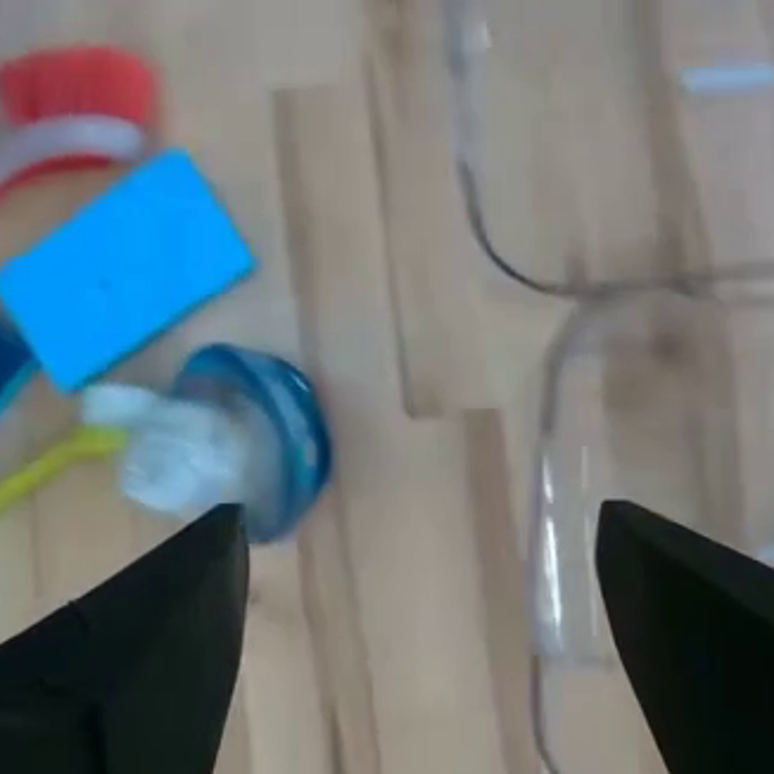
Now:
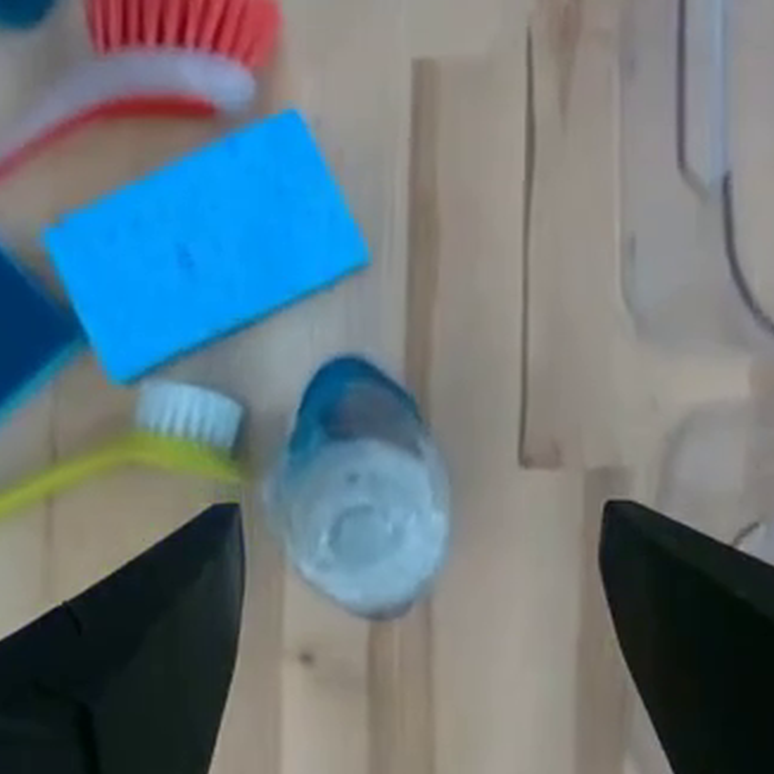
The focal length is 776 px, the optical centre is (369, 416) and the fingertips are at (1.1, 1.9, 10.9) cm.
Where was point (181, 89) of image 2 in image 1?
[80, 148]
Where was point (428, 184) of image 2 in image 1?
[296, 192]
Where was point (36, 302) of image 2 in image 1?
out of view
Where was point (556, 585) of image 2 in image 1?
[451, 518]
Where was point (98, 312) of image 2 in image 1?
[44, 337]
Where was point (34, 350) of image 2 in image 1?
out of view
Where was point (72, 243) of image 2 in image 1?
[17, 285]
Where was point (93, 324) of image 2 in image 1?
[41, 347]
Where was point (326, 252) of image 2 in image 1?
[217, 263]
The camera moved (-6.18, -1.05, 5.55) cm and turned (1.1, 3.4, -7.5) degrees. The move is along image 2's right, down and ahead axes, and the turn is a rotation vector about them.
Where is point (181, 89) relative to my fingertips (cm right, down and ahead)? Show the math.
In image 1: (80, 148)
Lens distortion: small
With the camera's turn undone = (80, 148) rotated by (-1.1, -3.4, 7.5) degrees = (66, 120)
Parallax in x = 66 - 181 = -115 px
Pixels from centre = 66 - 369 = -303 px
Depth = (focal length · move right - pixels from centre · move ahead) / parallax = (776 · (-6.18) - (-303) · 5.55) / (-115) = (-4795.68 - (-1681.65)) / (-115) = -3114.03 / (-115) = 27.1 cm
Right of the camera = (x - centre x) · depth / focal length = (181 - 369) · 27.1 / 776 = -6.6 cm
Down from the camera = (y - centre y) · depth / focal length = (89 - 416) · 27.1 / 776 = -11.4 cm
Offset = (right, down, depth) - fingertips = (-6.6, -11.4, 27.1) - (1.1, 1.9, 10.9) = (-7.7, -13.3, 16.2) cm
Is that point where the fingertips would close? no
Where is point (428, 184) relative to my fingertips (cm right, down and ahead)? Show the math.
In image 1: (296, 192)
Lens distortion: small
With the camera's turn undone = (296, 192) rotated by (-1.1, -3.4, 7.5) degrees = (279, 196)
Parallax in x = 279 - 428 = -149 px
Pixels from centre = 279 - 369 = -90 px
Depth = (focal length · move right - pixels from centre · move ahead) / parallax = (776 · (-6.18) - (-90) · 5.55) / (-149) = (-4795.68 - (-499.5)) / (-149) = -4296.18 / (-149) = 28.8 cm
Right of the camera = (x - centre x) · depth / focal length = (428 - 369) · 28.8 / 776 = 2.2 cm
Down from the camera = (y - centre y) · depth / focal length = (184 - 416) · 28.8 / 776 = -8.6 cm
Offset = (right, down, depth) - fingertips = (2.2, -8.6, 28.8) - (1.1, 1.9, 10.9) = (1.1, -10.5, 17.9) cm
Is that point where the fingertips would close? no
